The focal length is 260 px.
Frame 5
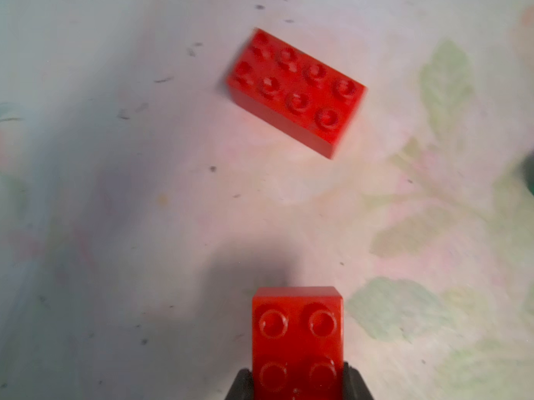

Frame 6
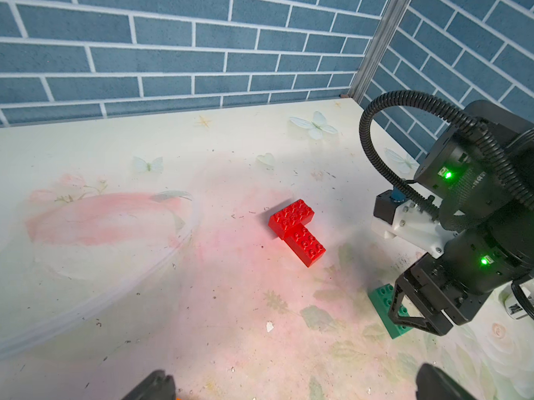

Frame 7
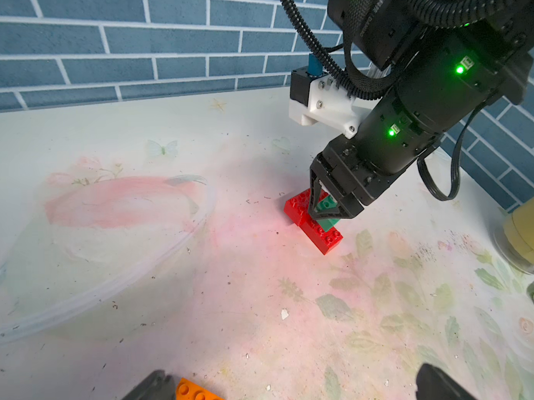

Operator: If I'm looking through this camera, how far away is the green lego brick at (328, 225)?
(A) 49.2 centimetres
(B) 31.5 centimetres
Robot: B
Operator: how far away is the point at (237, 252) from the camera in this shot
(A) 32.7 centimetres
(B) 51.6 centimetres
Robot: A
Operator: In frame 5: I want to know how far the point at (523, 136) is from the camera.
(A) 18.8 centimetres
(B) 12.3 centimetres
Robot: B
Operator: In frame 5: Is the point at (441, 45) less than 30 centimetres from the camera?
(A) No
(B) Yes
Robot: B
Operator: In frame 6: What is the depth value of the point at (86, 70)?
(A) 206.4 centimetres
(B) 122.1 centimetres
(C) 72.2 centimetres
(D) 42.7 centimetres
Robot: D
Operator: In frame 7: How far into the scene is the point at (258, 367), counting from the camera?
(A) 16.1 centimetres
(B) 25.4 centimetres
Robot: B
